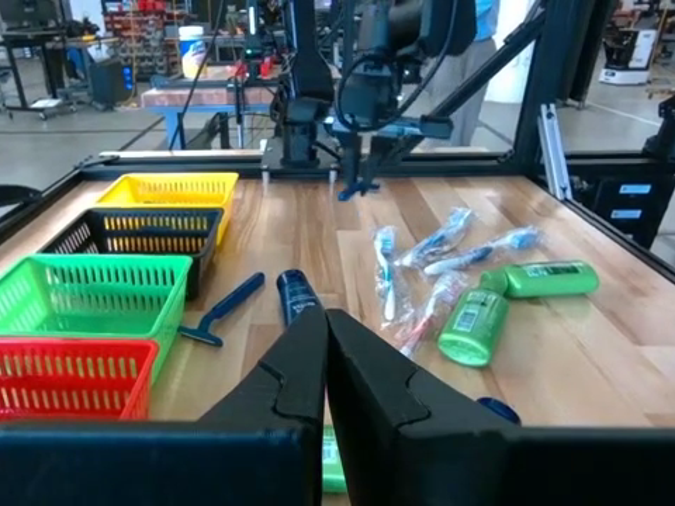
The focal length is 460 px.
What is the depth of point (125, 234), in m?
0.509
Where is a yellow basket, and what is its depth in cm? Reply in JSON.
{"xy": [139, 190], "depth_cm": 61.3}
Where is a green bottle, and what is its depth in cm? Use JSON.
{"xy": [549, 279], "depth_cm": 40.7}
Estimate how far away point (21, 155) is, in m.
4.003
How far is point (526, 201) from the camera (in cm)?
63.4
